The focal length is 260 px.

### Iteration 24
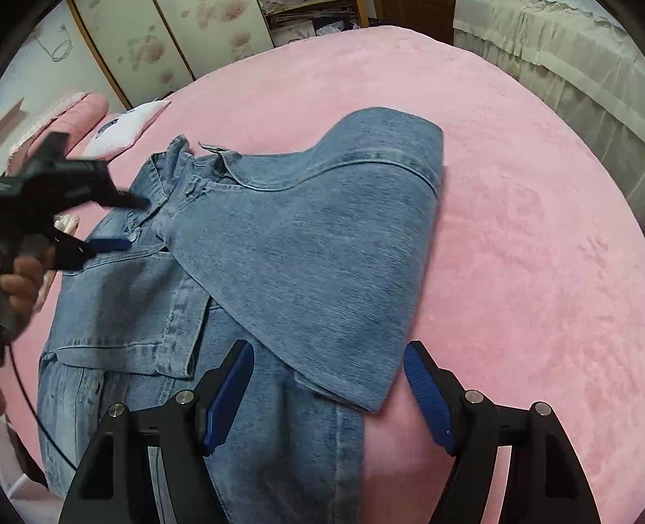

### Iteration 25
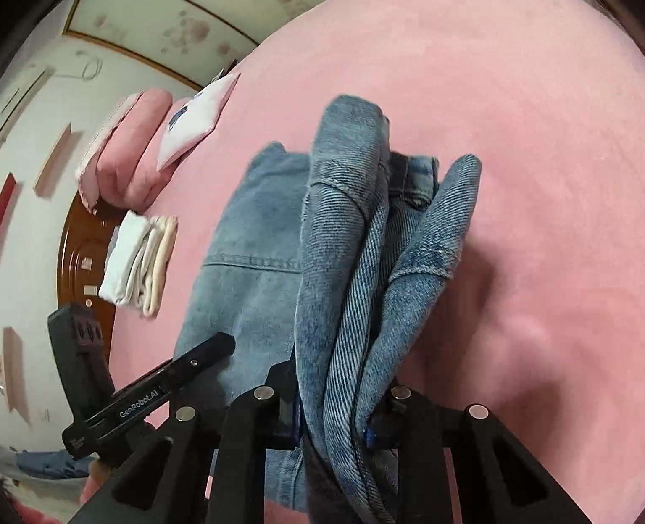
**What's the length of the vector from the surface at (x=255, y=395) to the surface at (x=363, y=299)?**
around 5.2cm

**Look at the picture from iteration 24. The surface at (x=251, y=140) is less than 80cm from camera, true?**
yes

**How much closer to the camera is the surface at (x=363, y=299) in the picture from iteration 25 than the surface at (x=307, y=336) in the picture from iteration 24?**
6.6cm

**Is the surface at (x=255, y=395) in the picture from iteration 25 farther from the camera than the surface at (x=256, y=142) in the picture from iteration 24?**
no

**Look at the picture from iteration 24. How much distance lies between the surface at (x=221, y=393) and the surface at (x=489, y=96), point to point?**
around 51.2cm

